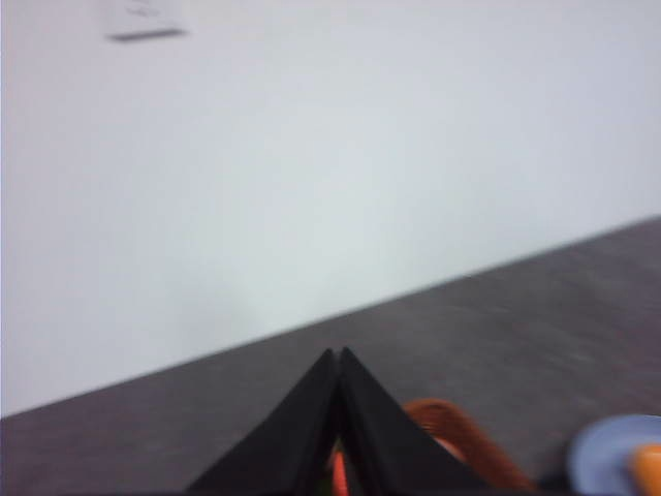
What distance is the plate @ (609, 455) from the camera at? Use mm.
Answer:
516 millimetres
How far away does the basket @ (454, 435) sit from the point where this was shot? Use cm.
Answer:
51.7 centimetres
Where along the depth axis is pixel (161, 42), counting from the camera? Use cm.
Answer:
62.6 centimetres
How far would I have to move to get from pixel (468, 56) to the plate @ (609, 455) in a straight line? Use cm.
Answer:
61.8 centimetres
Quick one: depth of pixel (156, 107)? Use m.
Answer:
0.646 metres
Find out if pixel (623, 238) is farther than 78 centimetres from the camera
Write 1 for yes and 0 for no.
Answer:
1
